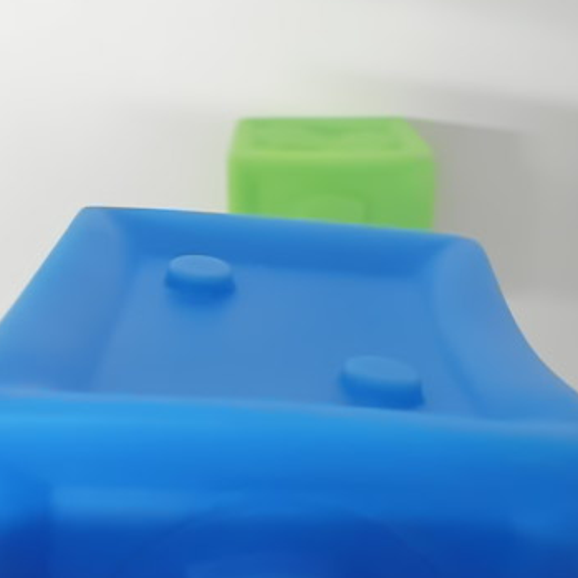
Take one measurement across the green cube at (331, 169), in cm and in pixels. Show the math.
Physical size ≈ 5.3 cm
Opposite edges: (227, 163), (434, 175)
Size in pixels = √((434 - 227)² + (175 - 163)²) = 207 px
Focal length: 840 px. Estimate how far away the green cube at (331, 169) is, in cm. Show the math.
Depth = focal length × physical size / size in pixels = 840 × 5.3 / 207 = 21.5 cm
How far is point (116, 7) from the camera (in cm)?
25.2
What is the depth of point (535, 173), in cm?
26.6
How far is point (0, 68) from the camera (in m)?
0.26
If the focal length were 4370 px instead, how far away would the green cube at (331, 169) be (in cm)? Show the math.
Depth = focal length × physical size / size in pixels = 4370 × 5.3 / 207 = 111.9 cm
